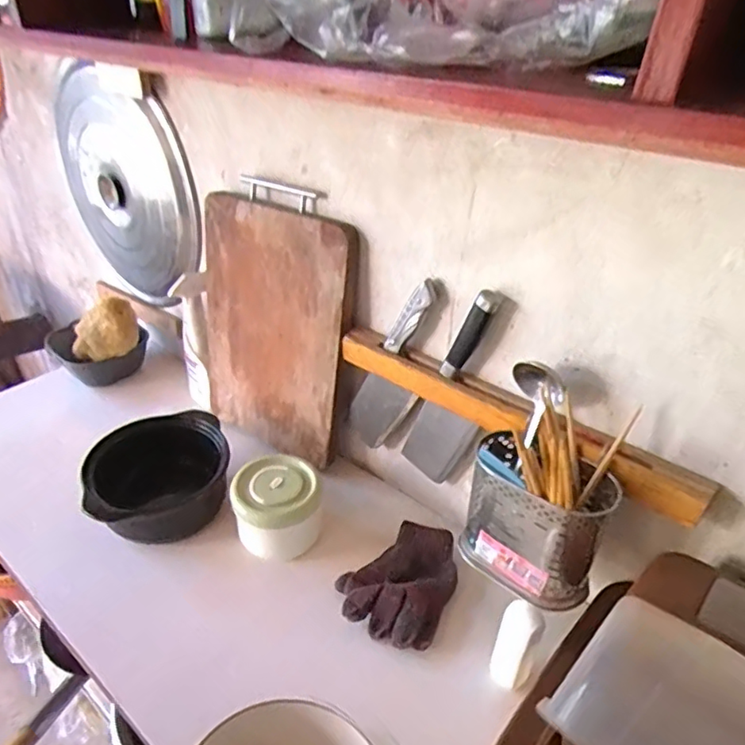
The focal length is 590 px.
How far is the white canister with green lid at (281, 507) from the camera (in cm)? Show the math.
Edges: (277, 453), (277, 560)
Actual size ≈ 15.5 cm
Size in the image = 560 - 453 = 107 px
Depth = focal length * actual size / size in the image = 590 * 15.5 / 107 = 85.5 cm
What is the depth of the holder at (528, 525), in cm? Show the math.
Edges: (607, 473), (557, 612)
Actual size ≈ 17.3 cm
Size in the image = sqrt((607 - 557)^2 + (612 - 473)^2) = 148 px
Depth = focal length * actual size / size in the image = 590 * 17.3 / 148 = 69.0 cm
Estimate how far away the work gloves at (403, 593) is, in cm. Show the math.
Edges: (404, 521), (403, 649)
Actual size ≈ 17.4 cm
Size in the image = sqrt((404 - 403)^2 + (649 - 521)^2) = 128 px
Depth = focal length * actual size / size in the image = 590 * 17.4 / 128 = 80.2 cm
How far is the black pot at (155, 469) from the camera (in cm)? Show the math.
Edges: (80, 476), (227, 476)
Actual size ≈ 23.1 cm
Size in the image = 227 - 80 = 147 px
Depth = focal length * actual size / size in the image = 590 * 23.1 / 147 = 92.7 cm
